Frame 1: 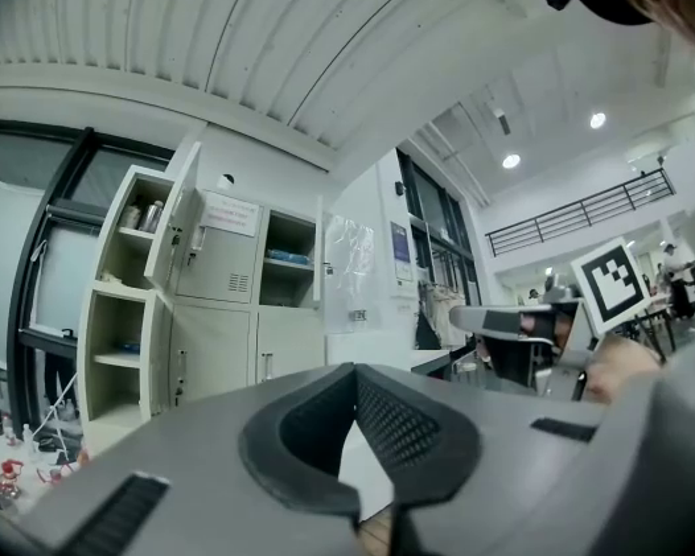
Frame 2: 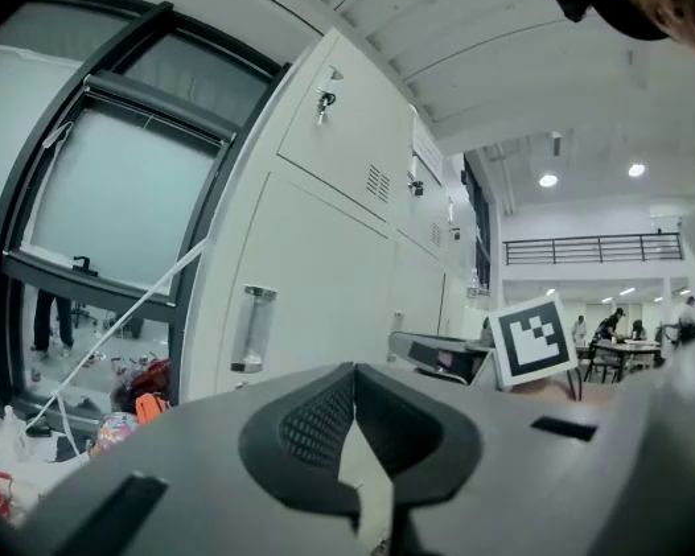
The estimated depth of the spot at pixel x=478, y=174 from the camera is 13 feet.
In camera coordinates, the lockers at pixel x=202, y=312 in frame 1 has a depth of 2 feet.
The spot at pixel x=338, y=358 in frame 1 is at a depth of 3 feet.
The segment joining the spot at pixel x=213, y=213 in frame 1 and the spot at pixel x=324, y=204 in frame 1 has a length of 4 feet.
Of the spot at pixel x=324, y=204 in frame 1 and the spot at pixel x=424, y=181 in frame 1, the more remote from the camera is the spot at pixel x=424, y=181 in frame 1.
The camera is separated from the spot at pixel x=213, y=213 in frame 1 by 2 feet.
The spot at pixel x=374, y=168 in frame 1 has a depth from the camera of 7 feet.
